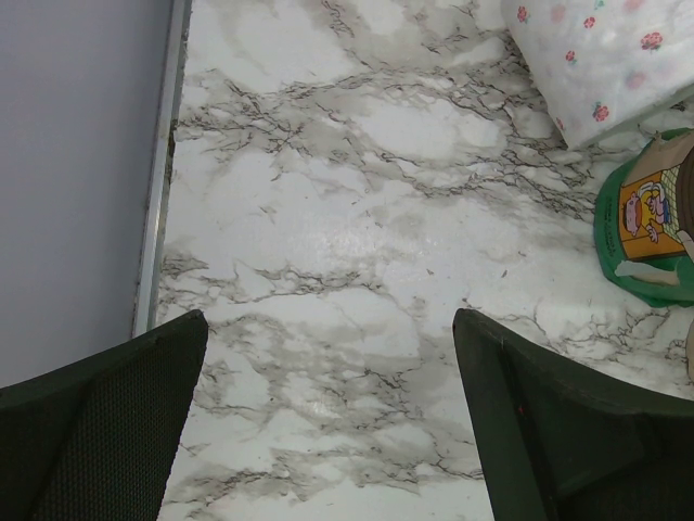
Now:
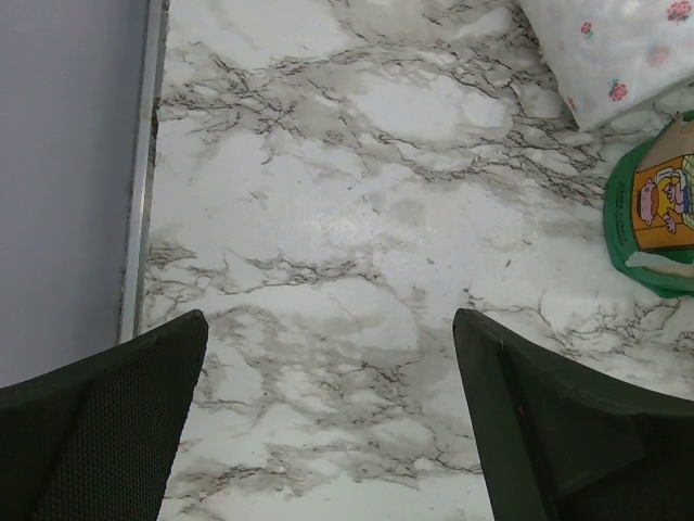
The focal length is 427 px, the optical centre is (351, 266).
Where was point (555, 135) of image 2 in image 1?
[547, 153]
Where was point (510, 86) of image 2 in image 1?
[503, 108]
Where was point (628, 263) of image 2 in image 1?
[617, 272]
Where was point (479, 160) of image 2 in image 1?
[476, 177]
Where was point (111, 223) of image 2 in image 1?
[128, 235]
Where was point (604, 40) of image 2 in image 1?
[586, 67]
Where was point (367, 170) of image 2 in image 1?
[370, 187]
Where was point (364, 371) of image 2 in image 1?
[367, 378]
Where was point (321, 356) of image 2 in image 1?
[325, 363]
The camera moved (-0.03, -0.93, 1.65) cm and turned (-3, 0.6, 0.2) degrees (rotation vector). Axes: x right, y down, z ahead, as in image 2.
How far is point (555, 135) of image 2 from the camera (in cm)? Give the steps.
In image 1: (547, 153)
Lens distortion: small
Corrected for the turn = (547, 153) rotated by (3, -0.6, -0.2) degrees = (544, 129)
Disparity in x = 544 − 555 = -11 px
Pixels from centre = 544 − 351 = 193 px
Depth = (focal length × move right − pixels from centre × move ahead) ÷ disparity = (427 × (-0.03) − 193 × 1.65) ÷ (-11) = (-12.81 − 318.45) ÷ (-11) = -331.26 ÷ (-11) = 30.1 cm
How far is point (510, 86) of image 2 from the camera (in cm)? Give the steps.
In image 1: (503, 108)
Lens distortion: small
Corrected for the turn = (503, 108) rotated by (3, -0.6, -0.2) degrees = (501, 82)
Disparity in x = 501 − 510 = -9 px, too small to triangulate
Estimated depth ≈ 30.5 cm
